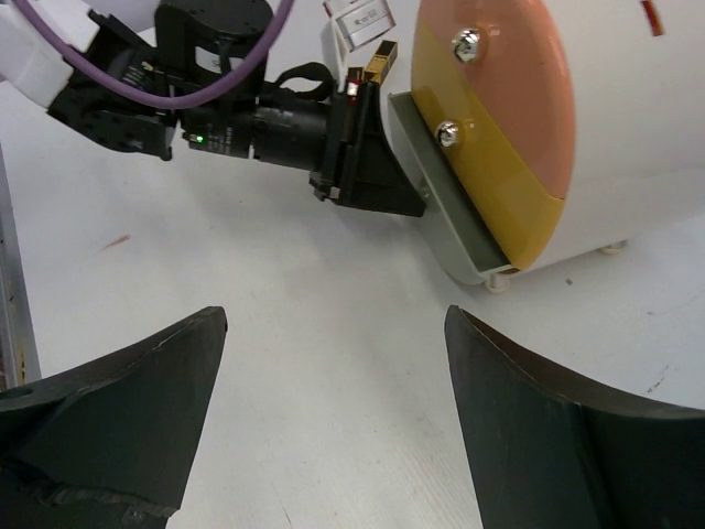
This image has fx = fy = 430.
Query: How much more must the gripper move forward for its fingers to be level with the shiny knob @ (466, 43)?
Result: 20cm
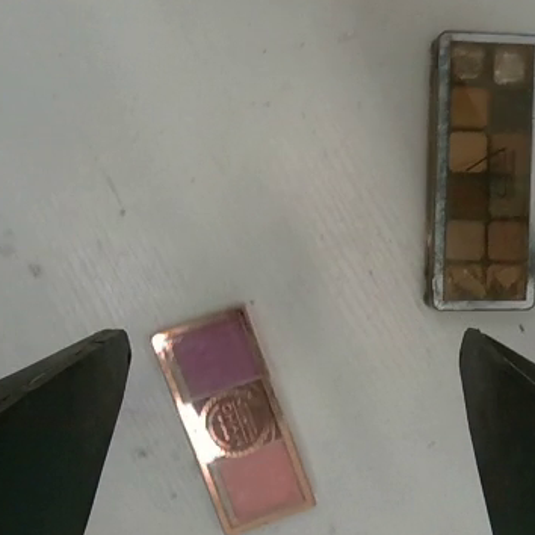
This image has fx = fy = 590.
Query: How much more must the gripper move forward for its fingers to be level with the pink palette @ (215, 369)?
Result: 6cm
